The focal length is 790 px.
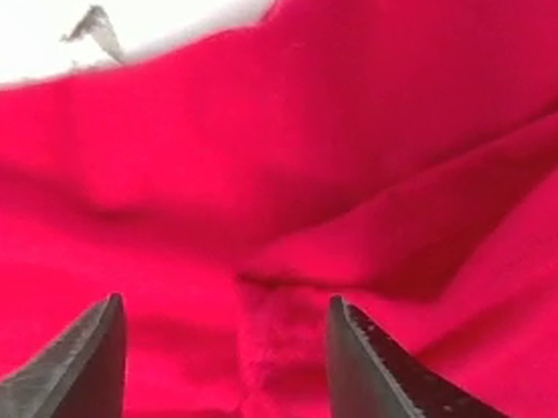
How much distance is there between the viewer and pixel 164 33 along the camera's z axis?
0.631 feet

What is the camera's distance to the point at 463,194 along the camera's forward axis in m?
0.174

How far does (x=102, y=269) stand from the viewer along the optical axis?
0.649 feet

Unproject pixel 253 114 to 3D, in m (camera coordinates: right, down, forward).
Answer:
(-0.006, -0.021, 0.174)

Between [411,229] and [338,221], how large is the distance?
0.053 ft

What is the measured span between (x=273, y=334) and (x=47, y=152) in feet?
0.245

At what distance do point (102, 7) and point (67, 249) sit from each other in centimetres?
6.2

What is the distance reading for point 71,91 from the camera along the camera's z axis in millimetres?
197

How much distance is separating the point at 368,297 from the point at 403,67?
0.167ft

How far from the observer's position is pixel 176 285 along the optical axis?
193 millimetres

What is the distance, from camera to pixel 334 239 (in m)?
0.177

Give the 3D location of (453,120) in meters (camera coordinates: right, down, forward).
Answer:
(0.037, -0.019, 0.172)

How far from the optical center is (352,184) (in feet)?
0.581

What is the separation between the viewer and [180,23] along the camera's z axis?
7.52 inches

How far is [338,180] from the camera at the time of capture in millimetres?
177

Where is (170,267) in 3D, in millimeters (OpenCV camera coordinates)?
(-27, 14, 192)

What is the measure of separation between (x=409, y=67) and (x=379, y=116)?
1.2cm

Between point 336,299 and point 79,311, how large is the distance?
81 mm
